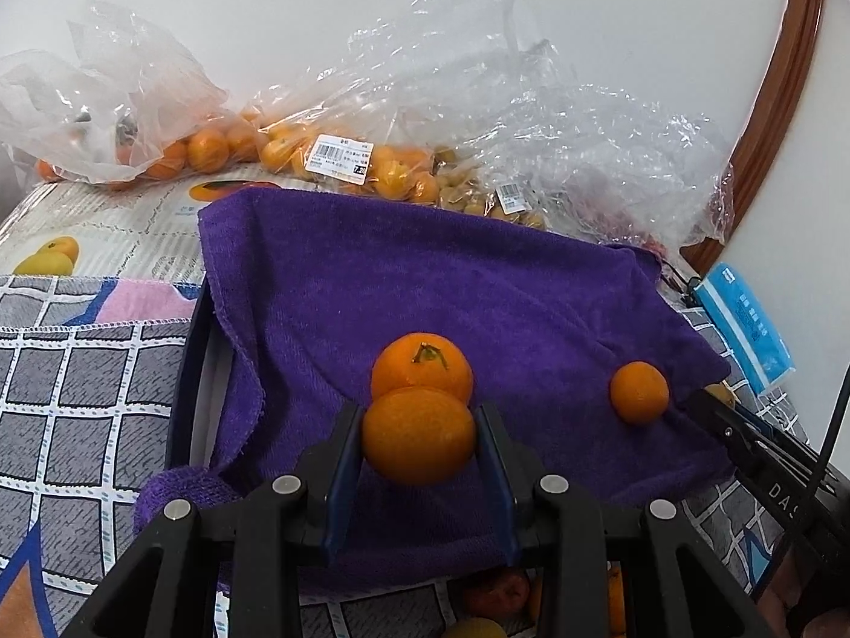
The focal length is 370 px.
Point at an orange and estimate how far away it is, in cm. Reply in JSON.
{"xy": [416, 433], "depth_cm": 10.0}
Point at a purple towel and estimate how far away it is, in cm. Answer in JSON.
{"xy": [315, 279], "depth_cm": 20.8}
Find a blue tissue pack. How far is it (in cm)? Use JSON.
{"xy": [735, 315], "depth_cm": 30.8}
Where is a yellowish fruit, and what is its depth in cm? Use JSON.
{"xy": [477, 635], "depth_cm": 9.0}
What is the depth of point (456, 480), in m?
0.146
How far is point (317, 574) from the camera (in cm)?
8.3
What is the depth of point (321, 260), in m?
0.217
